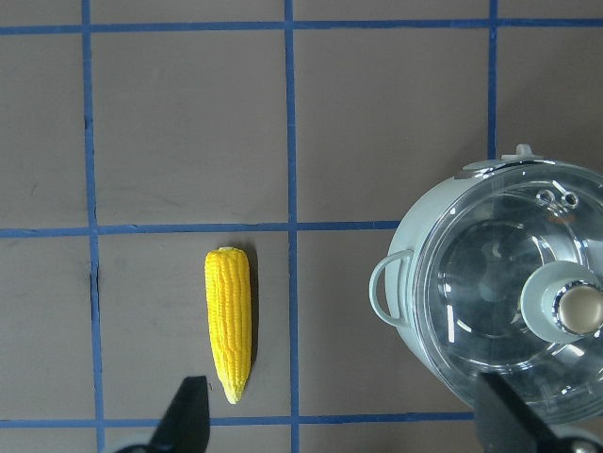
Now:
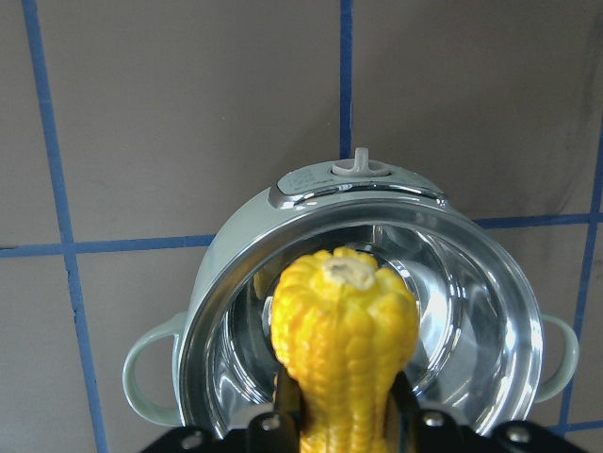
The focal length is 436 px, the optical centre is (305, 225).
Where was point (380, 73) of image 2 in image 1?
[515, 109]
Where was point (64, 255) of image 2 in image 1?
[289, 231]
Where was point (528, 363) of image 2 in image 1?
out of view
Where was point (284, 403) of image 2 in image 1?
on the gripper
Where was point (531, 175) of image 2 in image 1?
out of view
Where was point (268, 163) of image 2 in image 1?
[436, 170]
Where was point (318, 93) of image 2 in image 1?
[473, 122]
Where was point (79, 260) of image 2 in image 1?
[298, 235]
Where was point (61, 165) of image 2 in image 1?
[296, 167]
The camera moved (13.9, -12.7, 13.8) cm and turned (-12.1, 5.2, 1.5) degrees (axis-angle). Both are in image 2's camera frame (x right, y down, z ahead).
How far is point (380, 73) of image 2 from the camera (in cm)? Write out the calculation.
Same point in image 1: (515, 109)
Lens distortion: small
Without the rotation = (515, 109) rotated by (12.1, -5.2, -1.5) degrees = (479, 5)
Shift in x = 479 - 380 = 99 px
Pixels from centre = 479 - 305 = 174 px
Depth = (focal length * move right - pixels from centre * move ahead) / shift = (436 * 13.9 - 174 * 13.8) / 99 = (6060.4 - 2401.2) / 99 = 3659.2 / 99 = 37.0 cm
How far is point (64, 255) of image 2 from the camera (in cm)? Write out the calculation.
Same point in image 1: (289, 231)
Lens distortion: small
Without the rotation = (289, 231) rotated by (12.1, -5.2, -1.5) degrees = (247, 138)
Shift in x = 247 - 64 = 183 px
Pixels from centre = 247 - 305 = -58 px
Depth = (focal length * move right - pixels from centre * move ahead) / shift = (436 * 13.9 - (-58) * 13.8) / 183 = (6060.4 - (-800.4)) / 183 = 6860.8 / 183 = 37.5 cm
